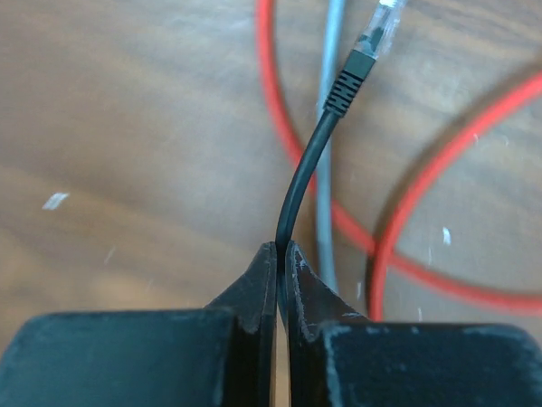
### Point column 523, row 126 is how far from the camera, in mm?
Approximately 142 mm.

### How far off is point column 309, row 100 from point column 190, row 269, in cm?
approx 10.7 cm

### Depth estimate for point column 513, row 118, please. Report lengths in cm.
Somewhere near 14.2 cm.

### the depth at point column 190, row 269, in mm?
About 193 mm.

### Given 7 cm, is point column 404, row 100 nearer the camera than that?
no

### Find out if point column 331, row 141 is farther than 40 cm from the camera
no

